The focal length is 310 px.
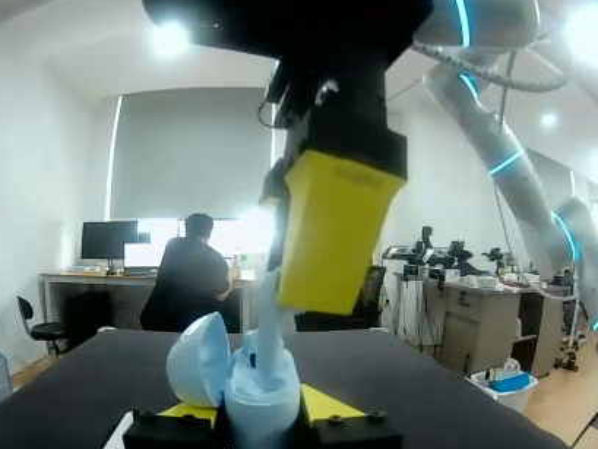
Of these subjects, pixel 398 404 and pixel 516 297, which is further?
pixel 516 297

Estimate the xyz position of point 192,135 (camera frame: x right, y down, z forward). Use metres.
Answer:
(-0.976, -0.871, 2.710)

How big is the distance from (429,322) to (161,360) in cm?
203.1

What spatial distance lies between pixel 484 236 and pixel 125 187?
385.6cm

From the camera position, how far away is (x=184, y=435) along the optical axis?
0.062 meters

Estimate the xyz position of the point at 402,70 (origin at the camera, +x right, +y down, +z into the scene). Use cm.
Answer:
(97.3, -142.6, 246.7)

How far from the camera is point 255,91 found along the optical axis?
284.4 cm

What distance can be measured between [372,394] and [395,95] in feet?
11.005

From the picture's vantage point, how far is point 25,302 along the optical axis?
1219mm

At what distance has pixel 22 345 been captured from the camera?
4.710 ft

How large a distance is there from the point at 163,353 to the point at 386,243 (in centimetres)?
272.9

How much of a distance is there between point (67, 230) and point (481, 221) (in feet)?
14.027

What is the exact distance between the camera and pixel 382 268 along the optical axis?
5.788 ft

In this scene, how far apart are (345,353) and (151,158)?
269.8cm

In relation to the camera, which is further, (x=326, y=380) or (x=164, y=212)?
(x=164, y=212)

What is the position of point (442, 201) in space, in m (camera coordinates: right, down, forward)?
(1.553, -0.295, 3.085)

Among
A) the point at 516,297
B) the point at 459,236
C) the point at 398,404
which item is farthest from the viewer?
the point at 459,236

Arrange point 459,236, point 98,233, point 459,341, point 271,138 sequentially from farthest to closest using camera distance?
point 459,236
point 271,138
point 98,233
point 459,341

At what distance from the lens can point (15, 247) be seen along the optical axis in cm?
148.7

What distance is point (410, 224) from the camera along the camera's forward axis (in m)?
3.021

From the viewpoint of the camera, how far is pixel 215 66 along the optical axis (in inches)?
94.97

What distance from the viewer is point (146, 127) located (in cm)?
263.6
